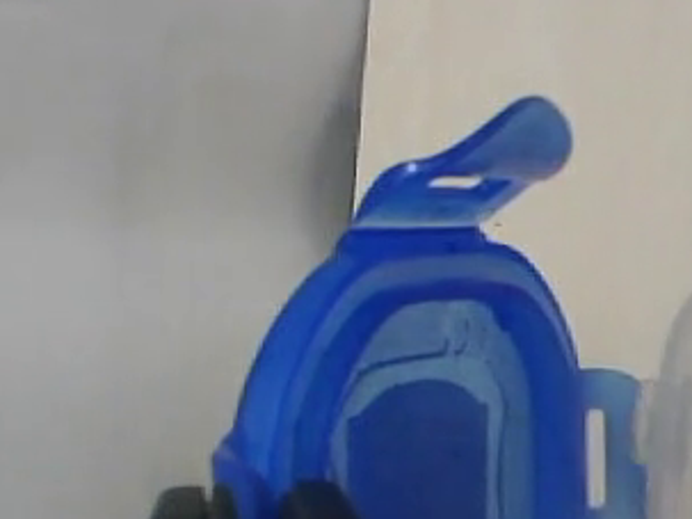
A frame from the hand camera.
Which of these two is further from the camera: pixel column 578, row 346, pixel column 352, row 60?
Pixel column 352, row 60.
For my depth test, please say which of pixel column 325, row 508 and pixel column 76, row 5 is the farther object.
Pixel column 76, row 5.
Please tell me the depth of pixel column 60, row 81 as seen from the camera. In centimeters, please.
45.1 centimeters.
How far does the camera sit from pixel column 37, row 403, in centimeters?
44.0 centimeters.
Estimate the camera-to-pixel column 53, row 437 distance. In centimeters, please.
44.3 centimeters.
